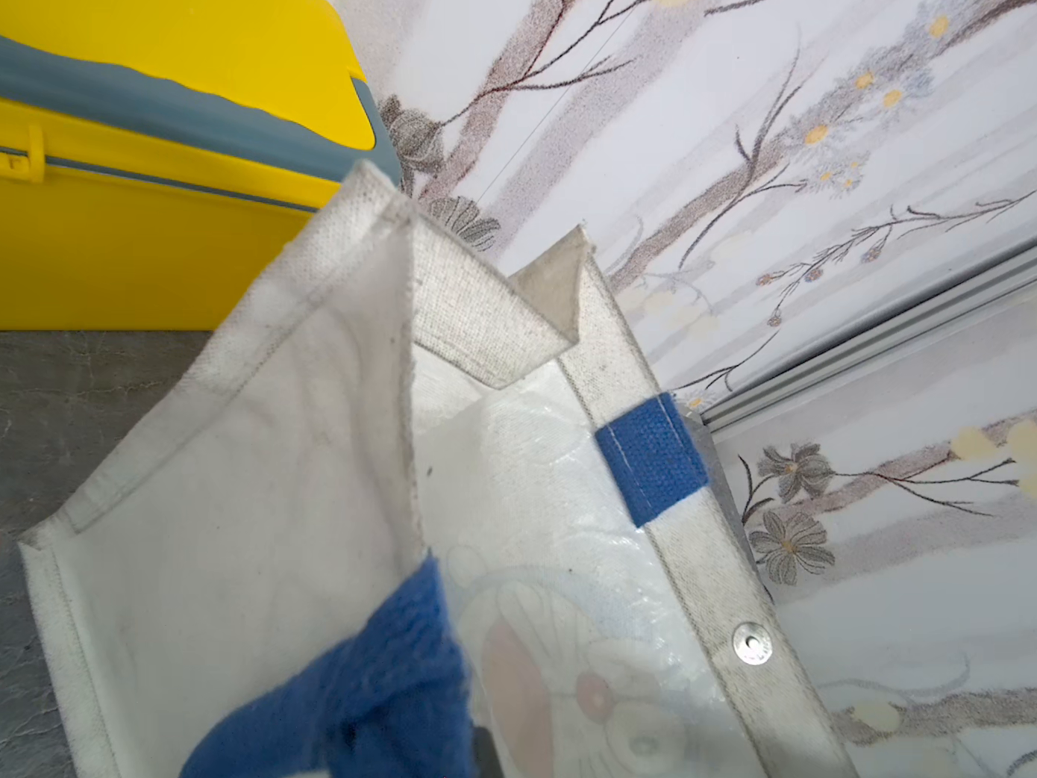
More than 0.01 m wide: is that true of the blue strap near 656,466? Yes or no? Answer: yes
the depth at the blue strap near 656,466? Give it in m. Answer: 0.204
